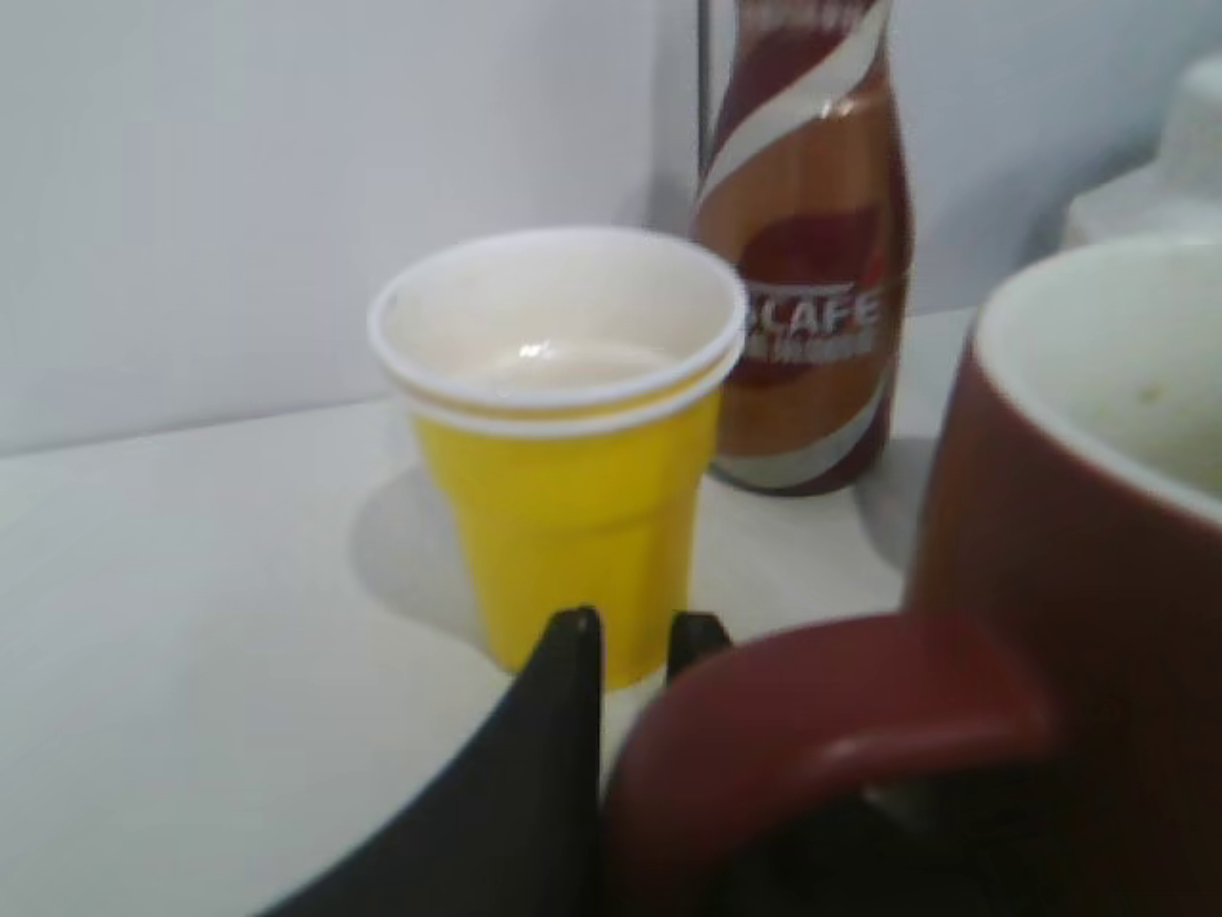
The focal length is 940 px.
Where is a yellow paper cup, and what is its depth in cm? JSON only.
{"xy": [564, 440], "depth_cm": 15.6}
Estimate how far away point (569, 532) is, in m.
0.173
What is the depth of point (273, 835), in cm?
17.8
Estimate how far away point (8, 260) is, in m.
0.262
